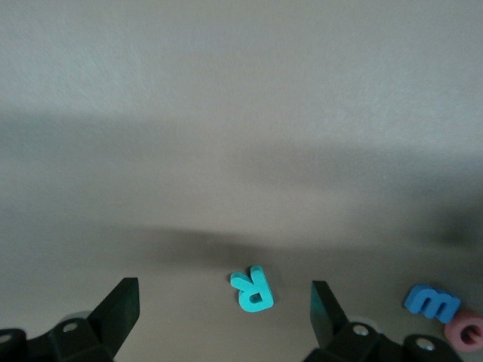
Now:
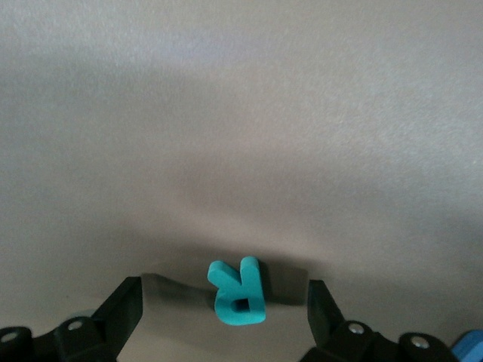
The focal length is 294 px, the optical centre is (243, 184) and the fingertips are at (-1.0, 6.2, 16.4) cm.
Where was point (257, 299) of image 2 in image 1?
[266, 291]
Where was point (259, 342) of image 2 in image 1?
[273, 320]
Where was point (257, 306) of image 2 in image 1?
[267, 296]
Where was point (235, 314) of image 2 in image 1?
[252, 304]
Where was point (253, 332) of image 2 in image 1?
[267, 315]
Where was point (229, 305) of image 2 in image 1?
[248, 299]
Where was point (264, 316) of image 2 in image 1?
[272, 302]
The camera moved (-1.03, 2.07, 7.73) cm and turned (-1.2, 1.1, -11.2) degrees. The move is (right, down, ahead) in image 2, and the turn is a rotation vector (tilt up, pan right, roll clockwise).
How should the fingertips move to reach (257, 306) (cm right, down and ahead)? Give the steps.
Match in image 1: (267, 296)
Lens distortion: small, but the point shifts too little to triangulate reliably
Estimated depth: about 14.6 cm
Right of the camera = (x - centre x) * depth / focal length = (257 - 243) * 14.6 / 294 = 0.7 cm
Down from the camera = (y - centre y) * depth / focal length = (306 - 184) * 14.6 / 294 = 6.1 cm
Offset = (right, down, depth) - fingertips = (0.7, 6.1, 14.6) - (-1.0, 6.2, 16.4) = (1.7, -0.1, -1.8) cm
Between the fingers? yes
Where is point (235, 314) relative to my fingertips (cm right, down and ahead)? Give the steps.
Match in image 1: (252, 304)
Lens distortion: small
Without the rotation = (252, 304) rotated by (1.2, -1.1, 11.2) degrees = (224, 296)
Shift in y = 296 - 314 = -18 px
Pixels from centre = 296 - 184 = 112 px
Depth = (focal length * move down - pixels from centre * move ahead) / shift = (294 * 2.07 - 112 * 7.73) / (-18) = (608.58 - 865.76) / (-18) = -257.18 / (-18) = 14.3 cm
Right of the camera = (x - centre x) * depth / focal length = (235 - 243) * 14.3 / 294 = -0.4 cm
Down from the camera = (y - centre y) * depth / focal length = (314 - 184) * 14.3 / 294 = 6.3 cm
Offset = (right, down, depth) - fingertips = (-0.4, 6.3, 14.3) - (-1.0, 6.2, 16.4) = (0.6, 0.1, -2.1) cm
Between the fingers? yes
